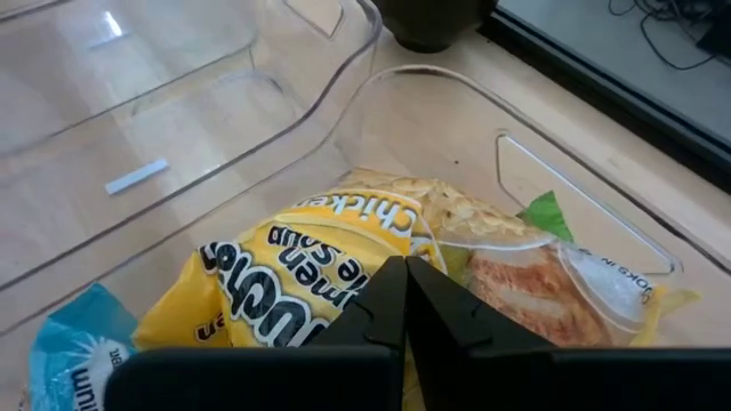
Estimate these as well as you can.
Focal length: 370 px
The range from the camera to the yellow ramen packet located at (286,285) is 10 centimeters.
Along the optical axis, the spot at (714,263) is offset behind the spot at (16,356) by 4 centimeters.
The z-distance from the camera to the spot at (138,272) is 19 centimeters.
